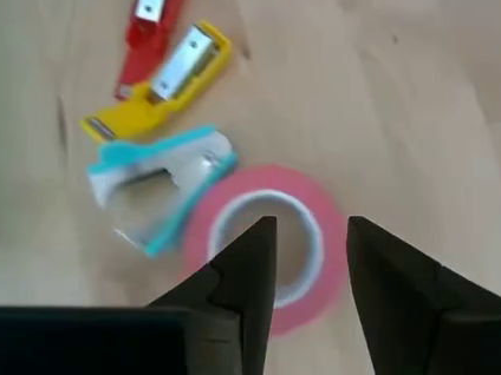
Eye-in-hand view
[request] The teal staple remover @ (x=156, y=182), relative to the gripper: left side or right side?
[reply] left
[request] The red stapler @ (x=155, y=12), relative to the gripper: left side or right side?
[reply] left
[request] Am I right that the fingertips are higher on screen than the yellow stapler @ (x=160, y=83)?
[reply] no
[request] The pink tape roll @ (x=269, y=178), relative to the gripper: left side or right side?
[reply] left
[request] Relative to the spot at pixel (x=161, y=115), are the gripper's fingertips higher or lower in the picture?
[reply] lower
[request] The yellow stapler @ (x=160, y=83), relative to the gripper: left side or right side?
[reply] left
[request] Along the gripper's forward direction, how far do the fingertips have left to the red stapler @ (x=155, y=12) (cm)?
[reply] 8.8 centimetres
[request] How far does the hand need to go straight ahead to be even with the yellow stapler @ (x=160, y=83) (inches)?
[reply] 2.9 inches
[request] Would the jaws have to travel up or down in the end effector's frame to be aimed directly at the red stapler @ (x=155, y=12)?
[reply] up
